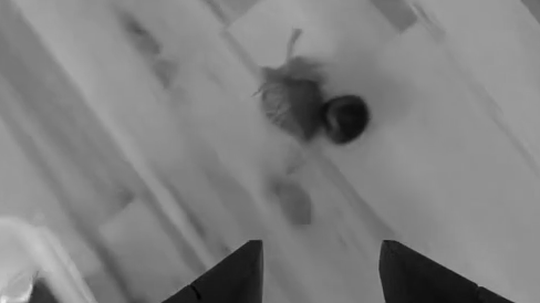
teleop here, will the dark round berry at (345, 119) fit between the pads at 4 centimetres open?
yep

